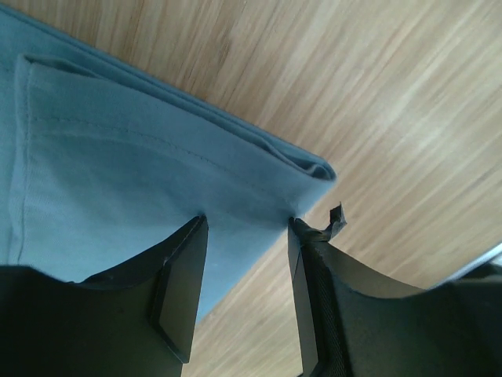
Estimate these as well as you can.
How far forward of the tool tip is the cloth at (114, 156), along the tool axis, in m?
0.008 meters.

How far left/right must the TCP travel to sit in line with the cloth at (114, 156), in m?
Left by 0.054 meters.

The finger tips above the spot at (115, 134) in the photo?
No.

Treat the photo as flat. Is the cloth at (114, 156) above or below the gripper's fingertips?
Above.

